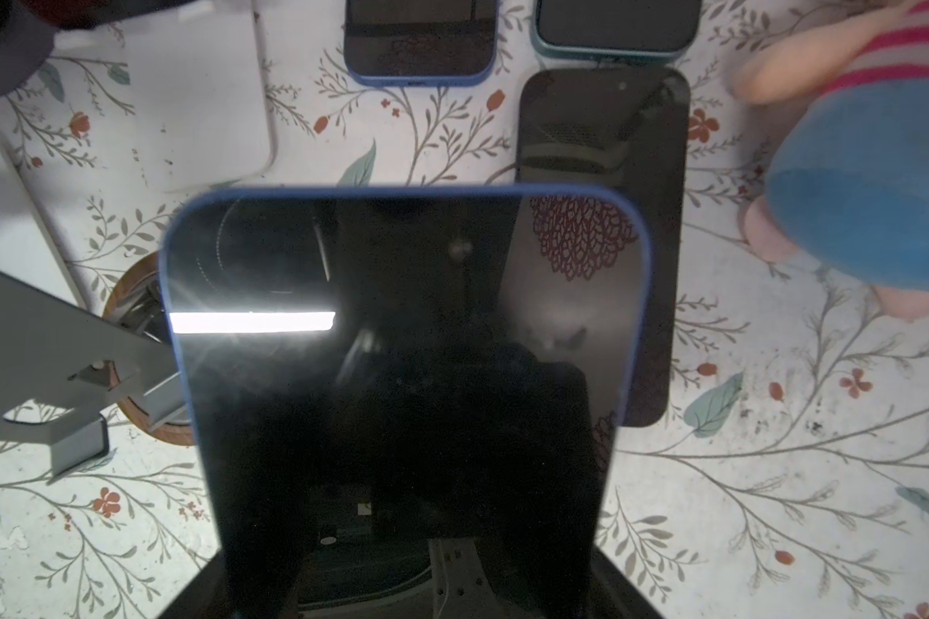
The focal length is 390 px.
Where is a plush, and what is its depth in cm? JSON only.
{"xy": [867, 197], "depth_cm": 12.6}
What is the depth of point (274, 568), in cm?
7.6
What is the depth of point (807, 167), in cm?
13.9
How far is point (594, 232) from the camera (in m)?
0.054
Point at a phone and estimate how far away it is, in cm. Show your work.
Location: (417, 37)
Endpoints: (344, 39), (495, 39)
Size in pixels = 495 - 344 = 151 px
Physical size ≈ 7.0 cm
Depth = focal length * physical size / size in pixels = 390 * 7.0 / 151 = 18.1 cm
